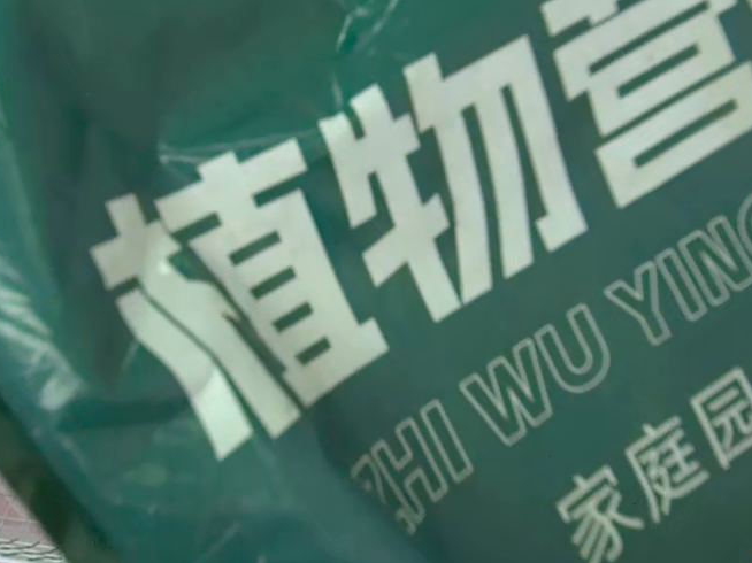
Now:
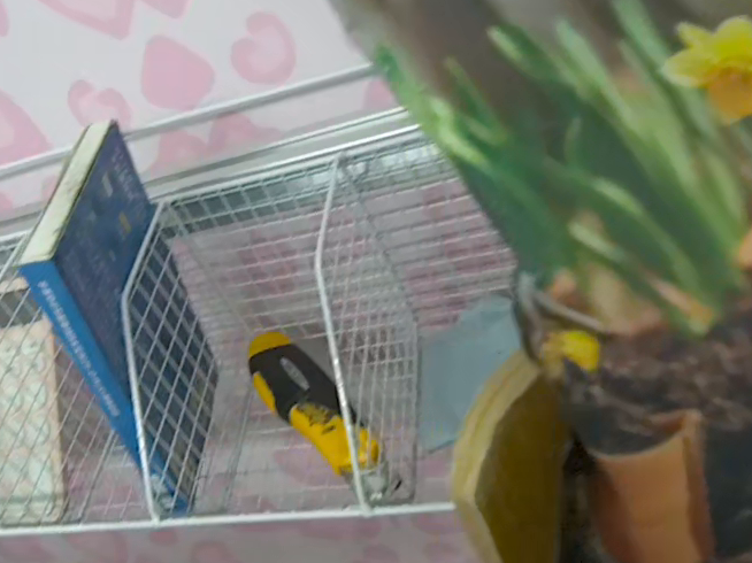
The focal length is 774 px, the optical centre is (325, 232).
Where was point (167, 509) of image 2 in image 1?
out of view
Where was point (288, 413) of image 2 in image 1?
hidden
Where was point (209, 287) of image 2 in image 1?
out of view
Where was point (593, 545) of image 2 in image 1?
out of view
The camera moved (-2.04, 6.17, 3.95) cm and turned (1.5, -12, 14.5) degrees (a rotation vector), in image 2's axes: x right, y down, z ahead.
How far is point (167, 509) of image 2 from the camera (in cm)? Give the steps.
Match in image 1: out of view, so can't triangulate
Depth by eye ≈ 38.6 cm
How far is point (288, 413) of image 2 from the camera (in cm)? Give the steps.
Match in image 1: hidden, so can't triangulate
Depth by eye ≈ 42.2 cm
